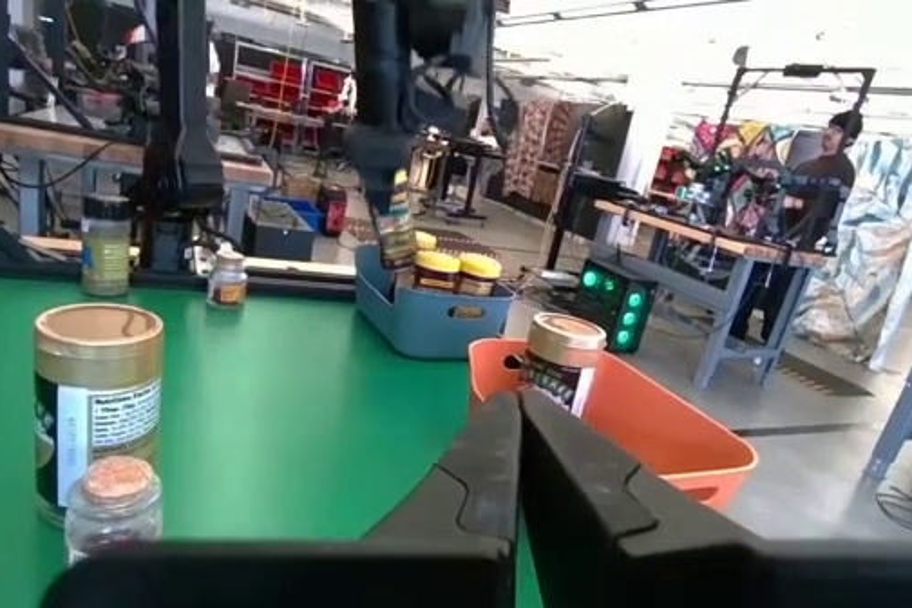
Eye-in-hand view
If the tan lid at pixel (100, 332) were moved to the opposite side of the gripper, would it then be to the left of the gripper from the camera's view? No
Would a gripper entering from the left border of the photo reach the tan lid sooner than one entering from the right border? Yes
